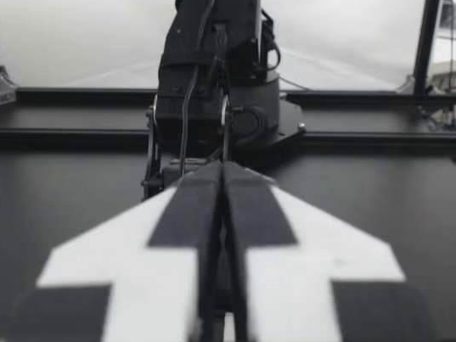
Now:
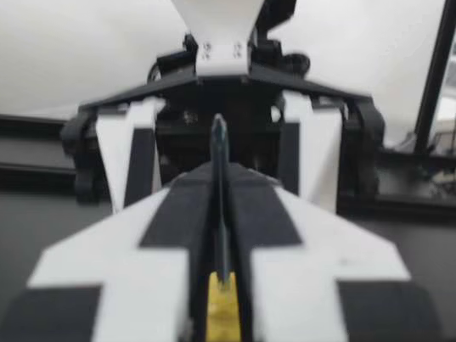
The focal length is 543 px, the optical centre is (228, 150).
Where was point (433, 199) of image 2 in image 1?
[431, 134]
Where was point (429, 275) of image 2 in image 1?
[421, 196]
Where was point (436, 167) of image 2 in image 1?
[434, 107]
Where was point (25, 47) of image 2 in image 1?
[56, 25]
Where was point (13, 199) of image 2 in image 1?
[63, 158]
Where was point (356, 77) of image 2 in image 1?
[357, 29]
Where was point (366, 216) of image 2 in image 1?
[368, 152]
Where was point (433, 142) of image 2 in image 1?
[431, 83]
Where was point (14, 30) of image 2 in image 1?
[45, 11]
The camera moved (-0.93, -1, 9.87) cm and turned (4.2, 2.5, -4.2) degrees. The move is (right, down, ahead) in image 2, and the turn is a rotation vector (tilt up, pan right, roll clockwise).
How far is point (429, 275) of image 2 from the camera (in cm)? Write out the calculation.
Same point in image 1: (421, 196)
Lens distortion: small
Corrected for the turn = (421, 196) rotated by (-4.2, -2.5, 4.2) degrees = (391, 249)
Shift in x = 391 - 429 = -38 px
Pixels from centre = 391 - 228 = 163 px
Depth = (focal length × move right - pixels from centre × move ahead) / shift = (543 × (-0.93) - 163 × 9.87) / (-38) = (-504.99 - 1608.81) / (-38) = -2113.8 / (-38) = 55.6 cm
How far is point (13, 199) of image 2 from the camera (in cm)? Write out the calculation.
Same point in image 1: (63, 158)
Lens distortion: small
Corrected for the turn = (63, 158) rotated by (-4.2, -2.5, 4.2) degrees = (35, 185)
Shift in x = 35 - 13 = 22 px
Pixels from centre = 35 - 228 = -193 px
Depth = (focal length × move right - pixels from centre × move ahead) / shift = (543 × (-0.93) - (-193) × 9.87) / 22 = (-504.99 - (-1904.91)) / 22 = 1399.92 / 22 = 63.6 cm
